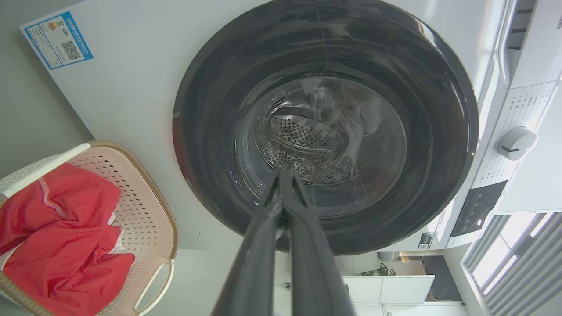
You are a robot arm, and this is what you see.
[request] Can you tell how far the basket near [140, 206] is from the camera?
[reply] about 17.0 in
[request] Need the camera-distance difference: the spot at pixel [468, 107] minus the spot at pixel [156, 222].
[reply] about -7.0 in
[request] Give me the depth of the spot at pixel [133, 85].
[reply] about 13.8 in
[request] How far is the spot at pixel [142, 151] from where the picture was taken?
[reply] about 16.6 in
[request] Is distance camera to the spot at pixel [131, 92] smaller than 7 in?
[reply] nope
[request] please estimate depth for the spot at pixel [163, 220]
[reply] about 17.8 in
